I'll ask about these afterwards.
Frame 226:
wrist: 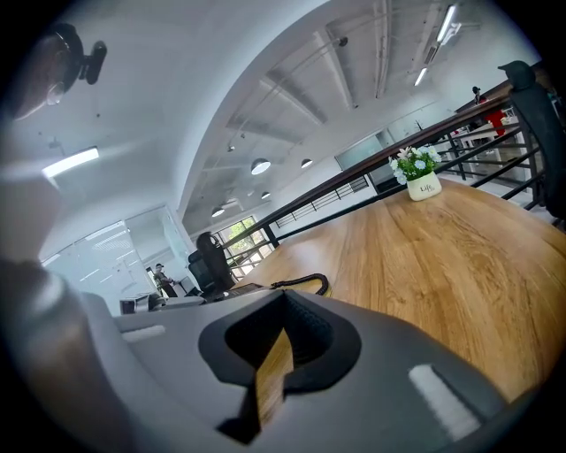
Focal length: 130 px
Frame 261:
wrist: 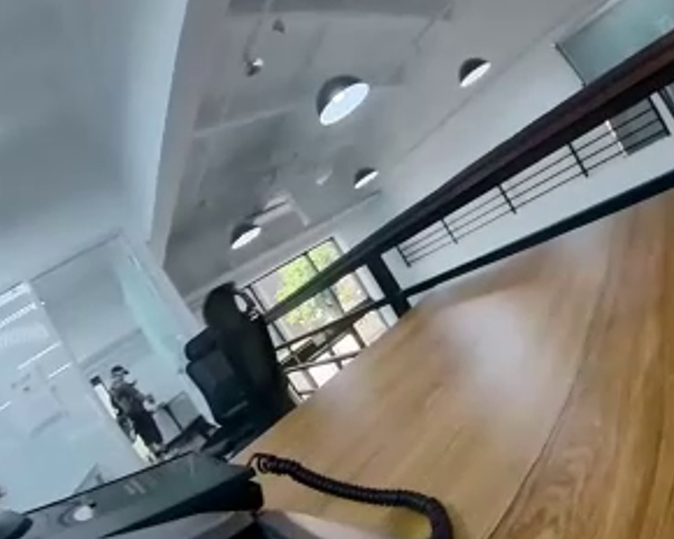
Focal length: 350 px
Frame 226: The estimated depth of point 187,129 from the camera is 137 cm.
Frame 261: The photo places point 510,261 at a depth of 81 cm.
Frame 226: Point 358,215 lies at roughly 61 cm from the camera.
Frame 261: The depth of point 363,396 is 56 cm.
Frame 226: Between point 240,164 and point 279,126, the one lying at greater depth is point 240,164.
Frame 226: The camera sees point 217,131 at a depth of 126 cm.
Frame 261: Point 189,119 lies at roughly 190 cm from the camera.
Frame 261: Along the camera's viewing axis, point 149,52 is 156 cm out.
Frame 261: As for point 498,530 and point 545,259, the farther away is point 545,259.
